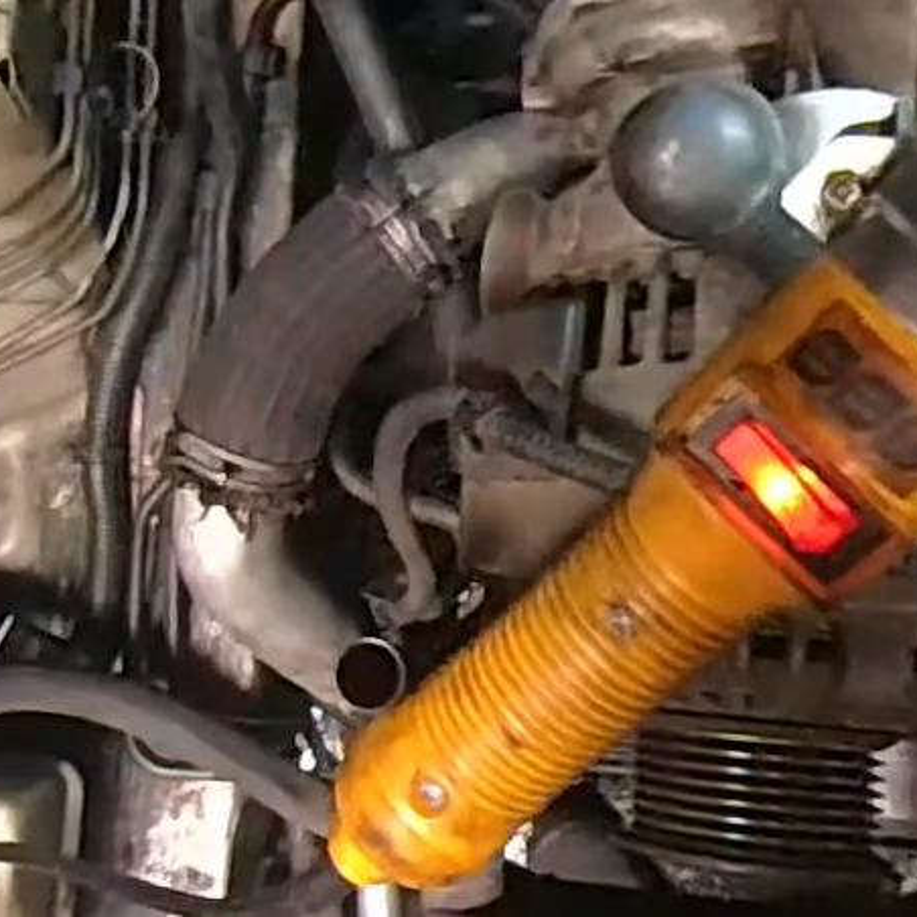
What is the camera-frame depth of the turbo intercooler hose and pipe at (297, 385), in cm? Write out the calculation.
Edge pixels: (525, 111), (266, 666)
Physical span across the line of sight ≈ 27.2 cm
Apparent span = √((525 − 266)² + (666 − 111)²) = 612 px
Focal length ≈ 1240 px
Distance from the camera = focal length × physical span / apparent span = 1240 × 27.2 / 612 = 55.1 cm
